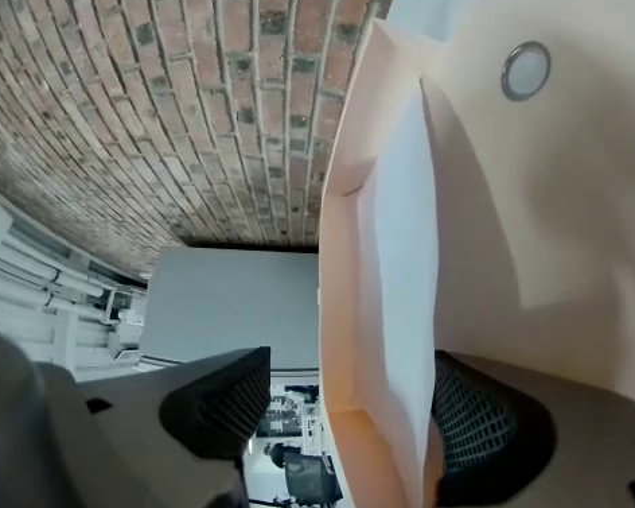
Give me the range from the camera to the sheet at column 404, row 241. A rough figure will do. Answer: The camera is 12 centimeters from the sheet at column 404, row 241.
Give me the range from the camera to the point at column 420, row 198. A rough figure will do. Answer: The camera is 13 centimeters from the point at column 420, row 198.
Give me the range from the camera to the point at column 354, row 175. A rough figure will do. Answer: The camera is 23 centimeters from the point at column 354, row 175.
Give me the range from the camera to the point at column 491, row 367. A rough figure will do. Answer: The camera is 6 centimeters from the point at column 491, row 367.
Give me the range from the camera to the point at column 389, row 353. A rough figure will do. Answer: The camera is 13 centimeters from the point at column 389, row 353.
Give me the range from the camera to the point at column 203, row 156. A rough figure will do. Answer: The camera is 50 centimeters from the point at column 203, row 156.
